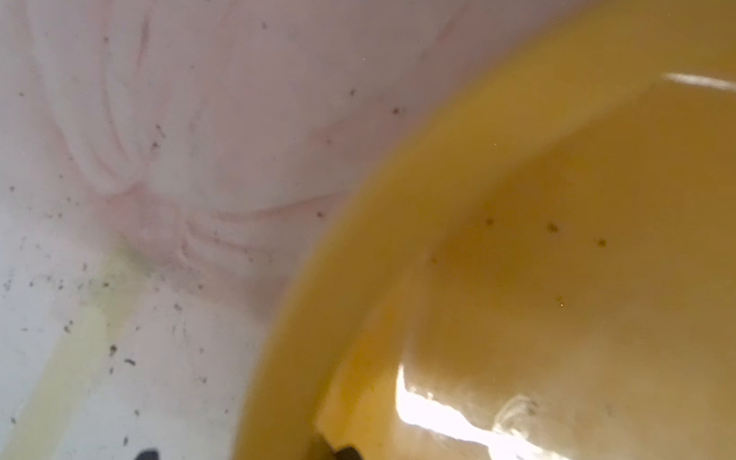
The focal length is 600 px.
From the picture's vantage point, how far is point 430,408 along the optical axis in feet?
0.394

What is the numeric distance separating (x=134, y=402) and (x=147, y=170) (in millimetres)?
50

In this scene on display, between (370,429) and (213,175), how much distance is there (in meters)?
0.054

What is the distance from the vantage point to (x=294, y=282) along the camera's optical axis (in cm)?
11.7

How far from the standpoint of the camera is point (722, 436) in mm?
119

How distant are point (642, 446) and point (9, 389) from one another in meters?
0.128

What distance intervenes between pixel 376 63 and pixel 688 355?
6.8 centimetres

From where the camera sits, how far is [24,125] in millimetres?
110

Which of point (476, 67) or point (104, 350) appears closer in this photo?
point (476, 67)

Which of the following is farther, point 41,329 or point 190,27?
point 41,329

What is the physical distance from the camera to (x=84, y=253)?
0.390 feet

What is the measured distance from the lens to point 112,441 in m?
0.133

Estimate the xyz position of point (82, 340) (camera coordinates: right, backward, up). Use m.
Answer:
(-0.062, -0.125, -0.023)

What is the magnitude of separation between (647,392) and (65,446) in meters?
0.118

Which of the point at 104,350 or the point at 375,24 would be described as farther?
the point at 104,350

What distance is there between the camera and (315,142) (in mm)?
108

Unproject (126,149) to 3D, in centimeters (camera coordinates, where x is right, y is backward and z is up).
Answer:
(-4.7, -11.1, 1.5)

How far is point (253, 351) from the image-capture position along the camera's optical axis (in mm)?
123

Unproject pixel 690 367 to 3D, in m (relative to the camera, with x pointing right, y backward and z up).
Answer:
(0.051, -0.115, -0.020)

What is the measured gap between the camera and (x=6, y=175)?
0.374 ft

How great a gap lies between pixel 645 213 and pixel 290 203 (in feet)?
0.190
